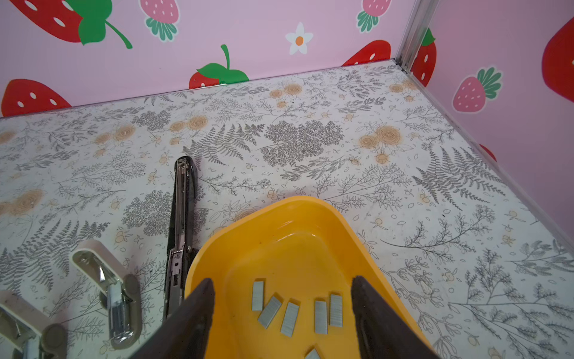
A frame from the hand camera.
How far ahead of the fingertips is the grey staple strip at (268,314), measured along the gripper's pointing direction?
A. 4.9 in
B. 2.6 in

B

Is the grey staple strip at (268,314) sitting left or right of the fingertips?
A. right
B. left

B

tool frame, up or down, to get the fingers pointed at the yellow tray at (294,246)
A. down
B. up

A

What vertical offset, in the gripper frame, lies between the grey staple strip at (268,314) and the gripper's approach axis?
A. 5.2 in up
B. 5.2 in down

B

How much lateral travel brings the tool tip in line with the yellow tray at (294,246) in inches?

0.6 in right.

